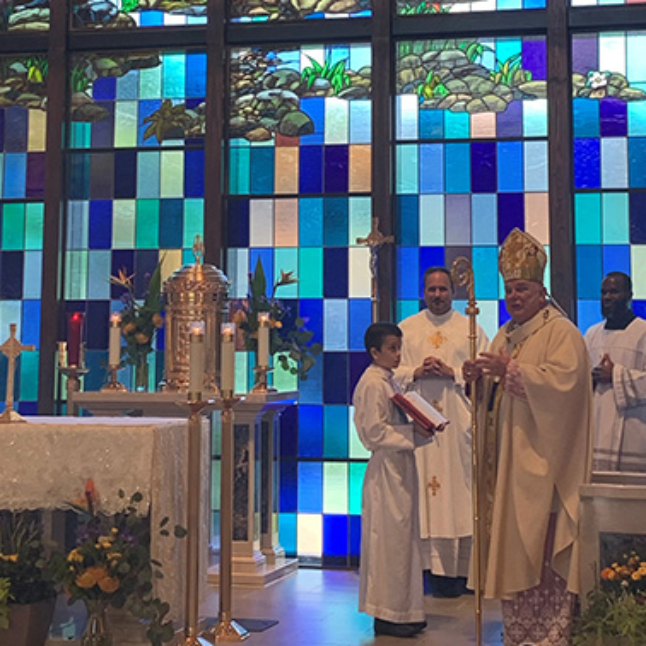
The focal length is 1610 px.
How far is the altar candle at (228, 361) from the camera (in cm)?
729.7
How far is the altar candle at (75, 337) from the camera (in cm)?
1015.6
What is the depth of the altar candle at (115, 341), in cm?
983.6
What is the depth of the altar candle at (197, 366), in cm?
709.8
